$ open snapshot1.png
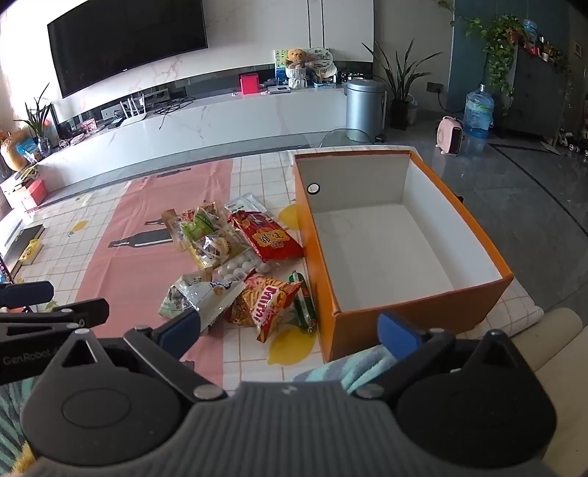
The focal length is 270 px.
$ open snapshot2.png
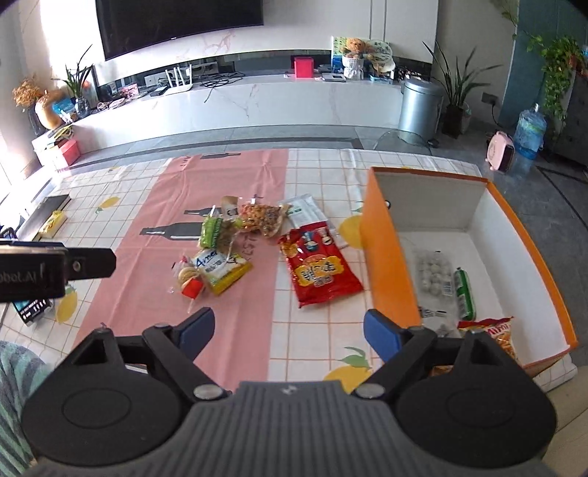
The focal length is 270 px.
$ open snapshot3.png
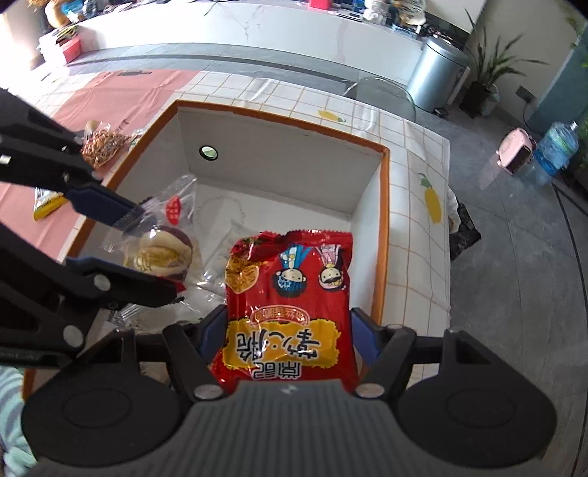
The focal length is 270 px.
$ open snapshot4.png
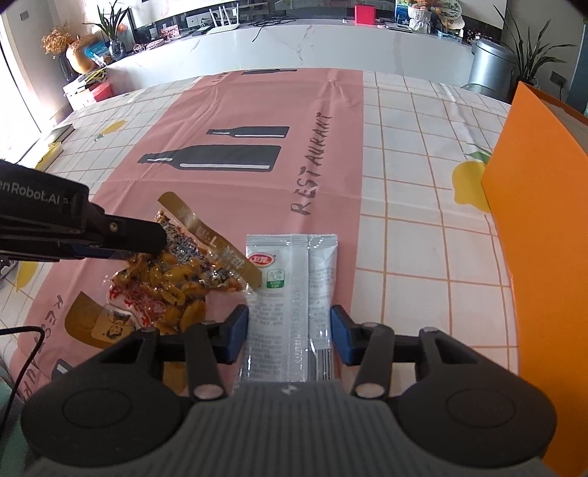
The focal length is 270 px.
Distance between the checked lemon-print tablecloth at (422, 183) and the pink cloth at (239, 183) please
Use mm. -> 171
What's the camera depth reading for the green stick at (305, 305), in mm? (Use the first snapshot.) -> 341
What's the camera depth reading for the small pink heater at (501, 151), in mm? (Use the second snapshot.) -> 1252
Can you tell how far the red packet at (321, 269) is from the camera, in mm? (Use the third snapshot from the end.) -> 362
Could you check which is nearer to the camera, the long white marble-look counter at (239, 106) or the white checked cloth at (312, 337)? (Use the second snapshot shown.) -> white checked cloth
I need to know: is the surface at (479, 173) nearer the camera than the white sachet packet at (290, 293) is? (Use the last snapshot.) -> no
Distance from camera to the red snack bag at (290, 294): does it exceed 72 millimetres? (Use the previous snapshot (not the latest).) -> yes
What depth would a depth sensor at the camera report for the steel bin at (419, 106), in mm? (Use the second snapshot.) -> 1353
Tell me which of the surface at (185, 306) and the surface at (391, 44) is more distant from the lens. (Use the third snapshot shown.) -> surface at (391, 44)
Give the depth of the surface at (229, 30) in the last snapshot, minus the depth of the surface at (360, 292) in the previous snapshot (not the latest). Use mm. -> 1012
